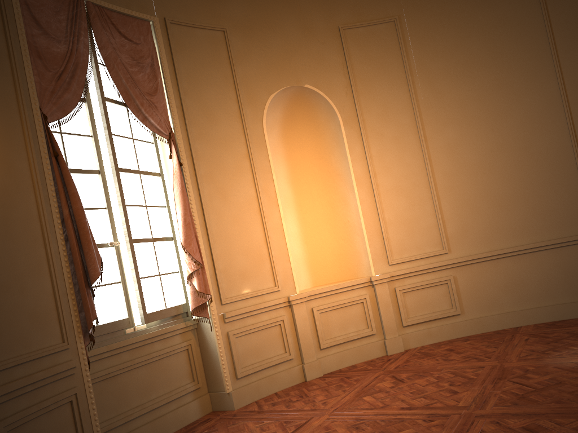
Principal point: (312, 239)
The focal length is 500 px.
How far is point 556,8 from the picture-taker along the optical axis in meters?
5.40

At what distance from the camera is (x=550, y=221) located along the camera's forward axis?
18.2ft

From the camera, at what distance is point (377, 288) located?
18.3ft

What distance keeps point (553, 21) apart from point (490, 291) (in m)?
3.02

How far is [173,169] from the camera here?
461cm

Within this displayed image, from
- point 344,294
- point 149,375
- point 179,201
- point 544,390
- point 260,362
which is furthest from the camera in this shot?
point 344,294

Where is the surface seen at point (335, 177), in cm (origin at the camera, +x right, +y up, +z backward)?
(28, 73, -589)

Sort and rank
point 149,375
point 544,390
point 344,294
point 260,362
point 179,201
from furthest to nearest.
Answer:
point 344,294 > point 260,362 > point 179,201 > point 149,375 > point 544,390

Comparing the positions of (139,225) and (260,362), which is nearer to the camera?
(139,225)

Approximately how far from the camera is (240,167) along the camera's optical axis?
5.12 meters

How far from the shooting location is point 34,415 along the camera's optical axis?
298 centimetres

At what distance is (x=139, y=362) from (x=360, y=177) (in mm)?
3056

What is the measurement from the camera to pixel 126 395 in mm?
4017

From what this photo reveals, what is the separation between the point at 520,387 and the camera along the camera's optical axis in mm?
3649

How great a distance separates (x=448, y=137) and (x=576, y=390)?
3.26 m

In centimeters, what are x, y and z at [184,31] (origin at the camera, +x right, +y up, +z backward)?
(-126, 207, -496)

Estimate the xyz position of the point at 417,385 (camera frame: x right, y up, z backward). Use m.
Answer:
(0.89, -1.23, -4.20)

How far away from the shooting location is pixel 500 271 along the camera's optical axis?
569 centimetres

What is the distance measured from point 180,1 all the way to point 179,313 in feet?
10.1

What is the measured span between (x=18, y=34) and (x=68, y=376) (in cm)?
241

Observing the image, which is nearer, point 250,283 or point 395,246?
point 250,283

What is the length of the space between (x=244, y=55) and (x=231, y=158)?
3.87ft

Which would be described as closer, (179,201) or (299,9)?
(179,201)
